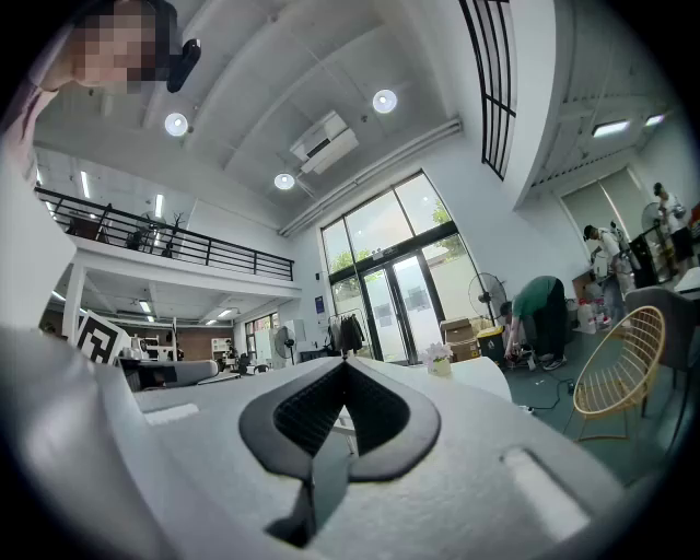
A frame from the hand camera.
what is distance of the flower pot to the camera 0.71 meters.
What's the depth of the spot at (236, 301) in this frame? 4.85 meters.
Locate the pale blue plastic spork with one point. I don't see a pale blue plastic spork.
How far would I have to move to get from the spot at (407, 350) to the spot at (270, 142) in a straight line? 6.00 meters.
